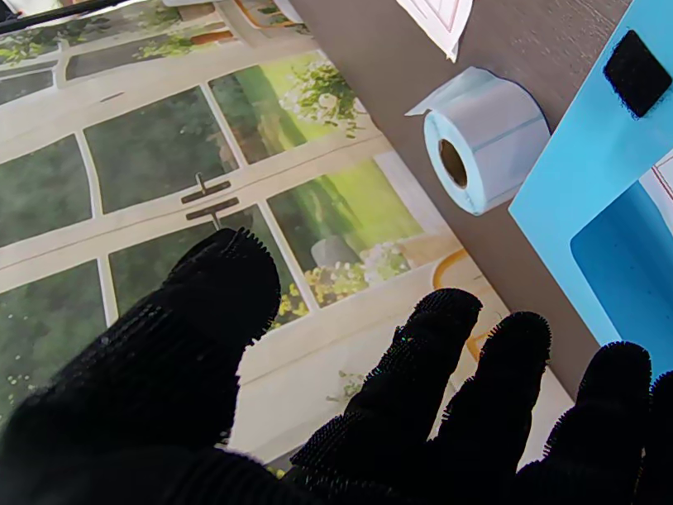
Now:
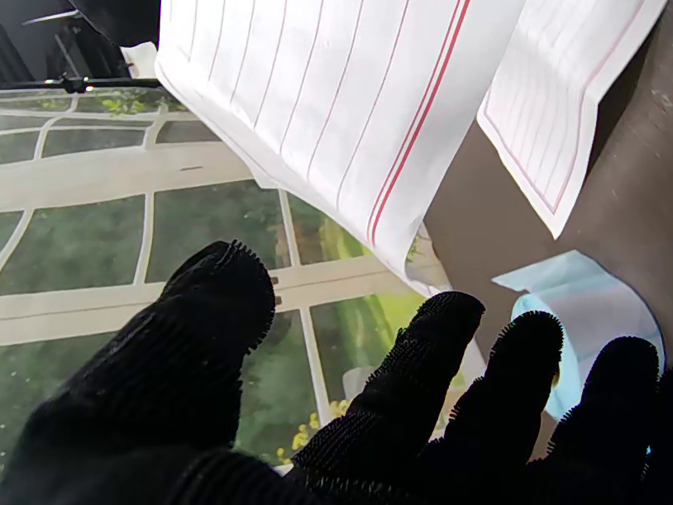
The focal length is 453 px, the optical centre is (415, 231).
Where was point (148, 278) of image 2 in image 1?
[105, 209]
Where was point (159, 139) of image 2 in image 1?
[69, 75]
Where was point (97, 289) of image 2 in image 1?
[60, 230]
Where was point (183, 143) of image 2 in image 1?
[95, 73]
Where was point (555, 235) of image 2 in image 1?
[451, 56]
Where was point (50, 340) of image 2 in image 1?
[33, 281]
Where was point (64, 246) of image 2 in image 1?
[13, 201]
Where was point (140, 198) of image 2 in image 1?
[71, 139]
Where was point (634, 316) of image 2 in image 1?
[521, 105]
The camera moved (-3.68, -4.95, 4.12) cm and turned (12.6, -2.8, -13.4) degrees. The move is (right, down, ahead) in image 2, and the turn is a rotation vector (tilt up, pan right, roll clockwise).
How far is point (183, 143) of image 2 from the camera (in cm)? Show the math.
Match in image 1: (95, 73)
Lens distortion: small
Without the rotation = (95, 73) rotated by (-12.6, 2.8, 13.4) degrees = (175, 121)
Disparity in y = 121 - 143 = -22 px
Pixels from centre = 121 - 231 = -110 px
Depth = (focal length * move down - pixels from centre * move ahead) / disparity = (453 * (-4.95) - (-110) * 4.12) / (-22) = (-2242.35 - (-453.2)) / (-22) = -1789.15 / (-22) = 81.3 cm
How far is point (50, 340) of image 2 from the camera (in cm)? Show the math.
Match in image 1: (33, 281)
Lens distortion: small
Without the rotation = (33, 281) rotated by (-12.6, 2.8, 13.4) degrees = (47, 292)
Disparity in y = 292 - 340 = -48 px
Pixels from centre = 292 - 231 = 61 px
Depth = (focal length * move down - pixels from centre * move ahead) / disparity = (453 * (-4.95) - 61 * 4.12) / (-48) = (-2242.35 - 251.32) / (-48) = -2493.67 / (-48) = 52.0 cm
